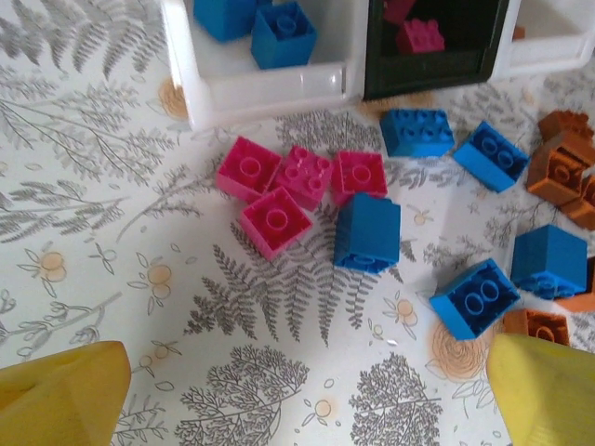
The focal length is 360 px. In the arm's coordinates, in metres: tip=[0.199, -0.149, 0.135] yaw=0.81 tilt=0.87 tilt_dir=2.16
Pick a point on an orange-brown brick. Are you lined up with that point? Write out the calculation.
Orange-brown brick: at (532, 322)
Going straight down, the gripper lands at: (252, 366)
Gap right in the image ≈ 0.184 m
Gap up in the image ≈ 0.024 m
Image right, in the arm's axes = (cos(yaw), sin(yaw)) = (cos(0.81), sin(0.81)) = (0.689, 0.724)
Image up, in the arm's axes = (-sin(yaw), cos(yaw)) = (-0.724, 0.689)
Move = gap right × image right + gap up × image up = 0.184 × (0.689, 0.724) + 0.024 × (-0.724, 0.689) = (0.109, 0.150) m
Goal = tip + move = (0.199, -0.149) + (0.109, 0.150) = (0.308, 0.001) m
Distance to move = √(0.109² + 0.150²) = 0.185 m
Lined up (within 0.02 m)? 0.185 ≥ 0.02, so no
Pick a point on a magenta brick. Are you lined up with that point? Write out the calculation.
Magenta brick: at (418, 36)
Going straight down, the gripper lands at: (252, 366)
Gap right in the image ≈ 0.124 m
Gap up in the image ≈ 0.252 m
Image right, in the arm's axes = (cos(yaw), sin(yaw)) = (cos(0.81), sin(0.81)) = (0.689, 0.724)
Image up, in the arm's axes = (-sin(yaw), cos(yaw)) = (-0.724, 0.689)
Move = gap right × image right + gap up × image up = 0.124 × (0.689, 0.724) + 0.252 × (-0.724, 0.689) = (-0.097, 0.263) m
Goal = tip + move = (0.199, -0.149) + (-0.097, 0.263) = (0.102, 0.114) m
Distance to move = √((-0.097)² + 0.263²) = 0.280 m
Lined up (within 0.02 m)? 0.280 ≥ 0.02, so no
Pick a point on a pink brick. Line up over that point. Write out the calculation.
Pink brick: at (358, 172)
Going straight down, the gripper lands at: (252, 366)
Gap right in the image ≈ 0.065 m
Gap up in the image ≈ 0.121 m
Image right, in the arm's axes = (cos(yaw), sin(yaw)) = (cos(0.81), sin(0.81)) = (0.689, 0.724)
Image up, in the arm's axes = (-sin(yaw), cos(yaw)) = (-0.724, 0.689)
Move = gap right × image right + gap up × image up = 0.065 × (0.689, 0.724) + 0.121 × (-0.724, 0.689) = (-0.043, 0.130) m
Goal = tip + move = (0.199, -0.149) + (-0.043, 0.130) = (0.156, -0.019) m
Distance to move = √((-0.043)² + 0.130²) = 0.137 m
Lined up before the move (within 0.02 m)? 0.137 ≥ 0.02, so no
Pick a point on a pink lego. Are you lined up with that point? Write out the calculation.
Pink lego: at (246, 172)
Going straight down, the gripper lands at: (252, 366)
Gap right in the image ≈ -0.009 m
Gap up in the image ≈ 0.114 m
Image right, in the arm's axes = (cos(yaw), sin(yaw)) = (cos(0.81), sin(0.81)) = (0.689, 0.724)
Image up, in the arm's axes = (-sin(yaw), cos(yaw)) = (-0.724, 0.689)
Move = gap right × image right + gap up × image up = -0.009 × (0.689, 0.724) + 0.114 × (-0.724, 0.689) = (-0.089, 0.072) m
Goal = tip + move = (0.199, -0.149) + (-0.089, 0.072) = (0.110, -0.077) m
Distance to move = √((-0.089)² + 0.072²) = 0.114 m
Lined up (within 0.02 m)? 0.114 ≥ 0.02, so no
